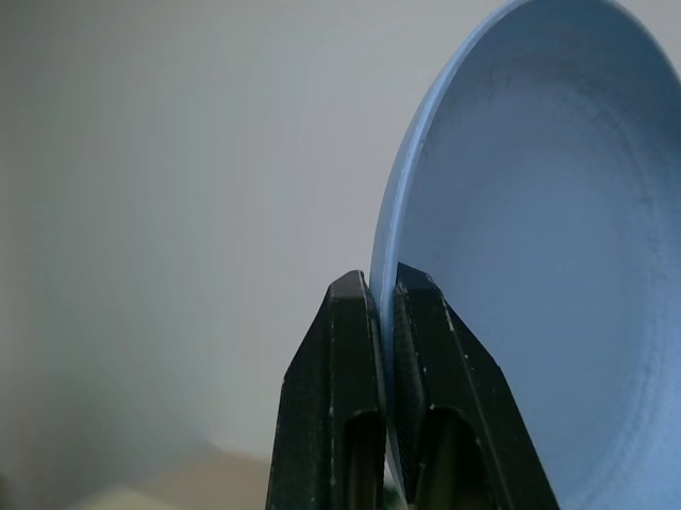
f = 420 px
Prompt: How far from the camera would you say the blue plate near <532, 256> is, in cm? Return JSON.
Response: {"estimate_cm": 14.3}

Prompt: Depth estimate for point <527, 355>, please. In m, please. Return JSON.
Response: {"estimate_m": 0.143}

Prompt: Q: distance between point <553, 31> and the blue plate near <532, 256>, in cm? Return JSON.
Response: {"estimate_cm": 7.1}

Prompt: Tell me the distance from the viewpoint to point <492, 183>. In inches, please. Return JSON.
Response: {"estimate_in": 5.2}

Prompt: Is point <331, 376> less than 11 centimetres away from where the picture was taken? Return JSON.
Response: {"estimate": true}

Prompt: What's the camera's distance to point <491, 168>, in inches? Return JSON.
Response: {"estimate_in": 5.2}

